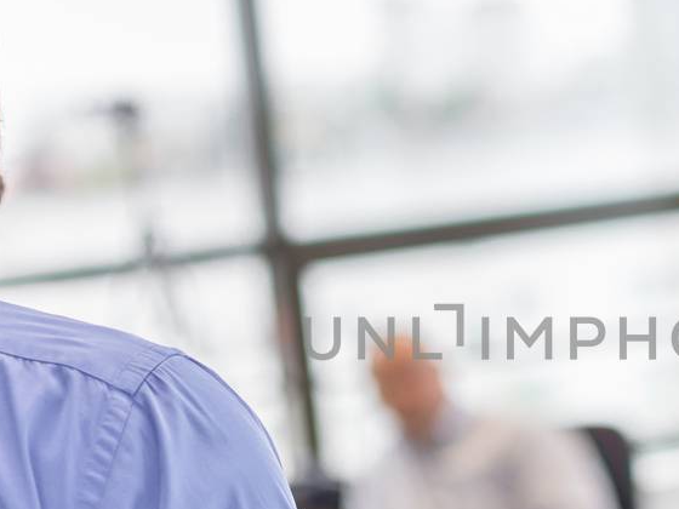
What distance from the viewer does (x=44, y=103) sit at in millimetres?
5179

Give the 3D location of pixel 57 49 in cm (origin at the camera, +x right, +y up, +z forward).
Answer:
(-78, 58, 519)

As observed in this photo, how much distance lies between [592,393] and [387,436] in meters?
1.45

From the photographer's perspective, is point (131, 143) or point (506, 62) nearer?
point (131, 143)

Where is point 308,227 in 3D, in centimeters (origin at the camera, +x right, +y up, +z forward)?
(-9, 8, 538)

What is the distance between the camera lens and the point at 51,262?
5.18 m

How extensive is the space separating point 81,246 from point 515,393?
1.41 meters

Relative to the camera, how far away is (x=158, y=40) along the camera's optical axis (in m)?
5.30

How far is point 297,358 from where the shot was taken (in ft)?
17.6

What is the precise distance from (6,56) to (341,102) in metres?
0.99

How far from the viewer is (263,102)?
5.34 metres

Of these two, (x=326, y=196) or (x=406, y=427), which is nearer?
(x=406, y=427)

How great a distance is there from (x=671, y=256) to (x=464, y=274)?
2.34ft

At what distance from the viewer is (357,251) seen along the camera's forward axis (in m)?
5.39

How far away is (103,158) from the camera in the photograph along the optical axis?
5.26m

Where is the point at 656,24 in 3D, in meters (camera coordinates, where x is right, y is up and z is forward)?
(1.03, 0.75, 5.75)

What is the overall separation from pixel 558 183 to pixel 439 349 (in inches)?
49.8

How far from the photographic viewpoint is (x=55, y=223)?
5.20 m

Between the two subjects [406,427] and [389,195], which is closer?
[406,427]

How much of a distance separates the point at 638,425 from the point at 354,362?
1.01 meters

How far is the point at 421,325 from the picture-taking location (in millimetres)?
5175
